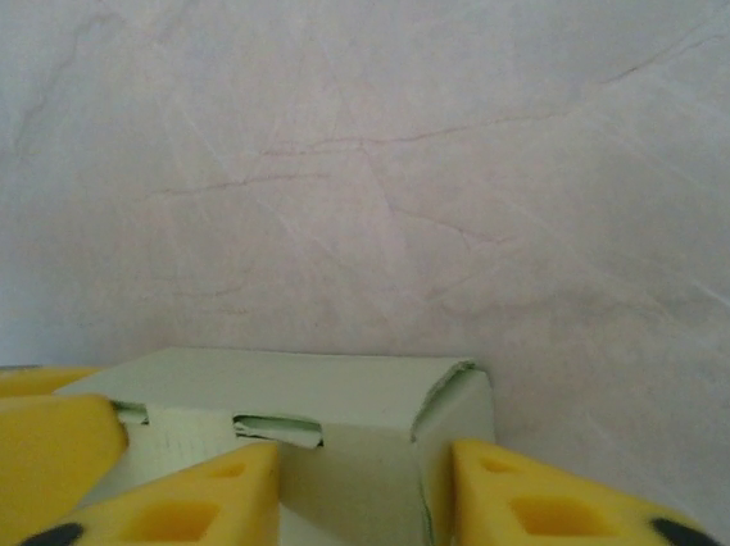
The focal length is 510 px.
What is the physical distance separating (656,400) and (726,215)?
0.04m

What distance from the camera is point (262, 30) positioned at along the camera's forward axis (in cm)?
12.9

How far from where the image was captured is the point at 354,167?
121 millimetres

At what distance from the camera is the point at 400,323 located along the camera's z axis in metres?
0.12

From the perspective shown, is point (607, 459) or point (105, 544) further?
point (607, 459)

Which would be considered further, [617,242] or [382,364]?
[382,364]

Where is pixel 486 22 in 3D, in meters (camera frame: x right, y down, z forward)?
(0.025, -0.051, 0.104)

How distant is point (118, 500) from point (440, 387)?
2.50 inches

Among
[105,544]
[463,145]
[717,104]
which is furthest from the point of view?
[463,145]

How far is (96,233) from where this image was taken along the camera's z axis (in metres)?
0.17

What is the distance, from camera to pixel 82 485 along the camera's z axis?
10.5 cm

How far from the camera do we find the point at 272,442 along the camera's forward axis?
9.2 centimetres

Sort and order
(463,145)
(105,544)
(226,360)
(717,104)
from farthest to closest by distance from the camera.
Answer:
1. (226,360)
2. (463,145)
3. (717,104)
4. (105,544)

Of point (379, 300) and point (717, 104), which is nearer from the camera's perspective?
point (717, 104)

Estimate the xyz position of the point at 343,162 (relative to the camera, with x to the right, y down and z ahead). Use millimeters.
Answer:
(-5, -27, 123)

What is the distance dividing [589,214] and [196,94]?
0.11 metres

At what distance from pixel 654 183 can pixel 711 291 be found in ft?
0.07

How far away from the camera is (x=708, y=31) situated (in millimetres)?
87

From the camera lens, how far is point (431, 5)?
0.355 feet

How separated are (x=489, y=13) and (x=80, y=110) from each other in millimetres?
136

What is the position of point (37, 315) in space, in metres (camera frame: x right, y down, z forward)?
(-0.128, 0.017, 0.193)

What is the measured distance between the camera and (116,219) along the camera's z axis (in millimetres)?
164

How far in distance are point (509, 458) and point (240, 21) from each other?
122 millimetres
